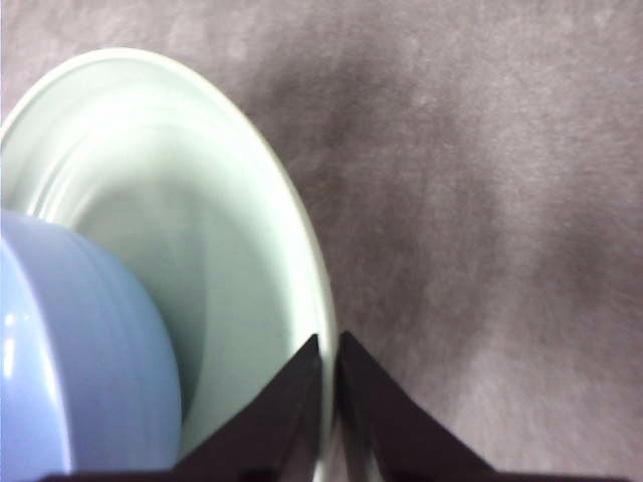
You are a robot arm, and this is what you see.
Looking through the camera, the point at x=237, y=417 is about 8 cm away.
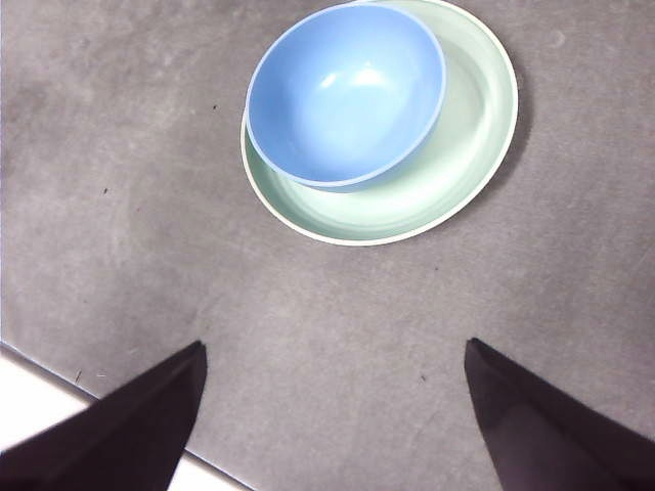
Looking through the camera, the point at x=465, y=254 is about 31 cm away.
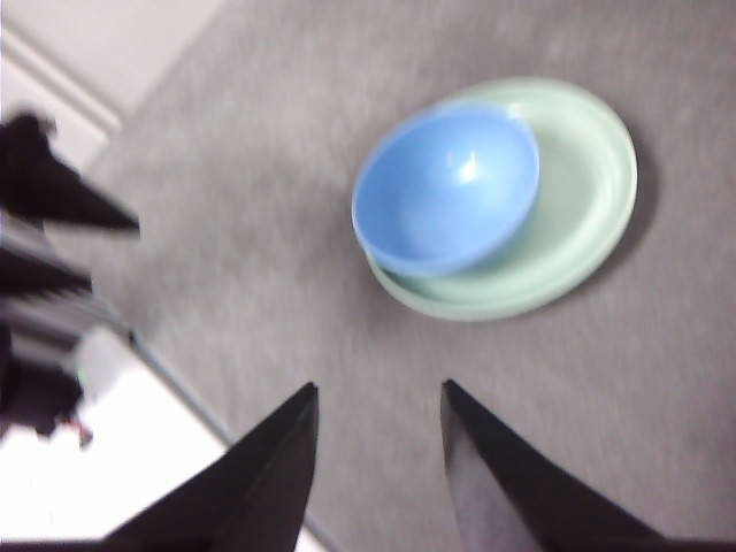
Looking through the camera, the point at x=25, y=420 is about 48 cm away.
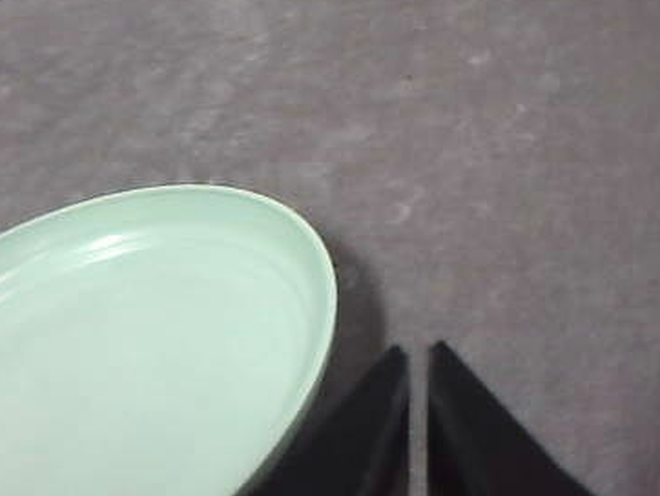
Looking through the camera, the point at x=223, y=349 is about 32 cm away.
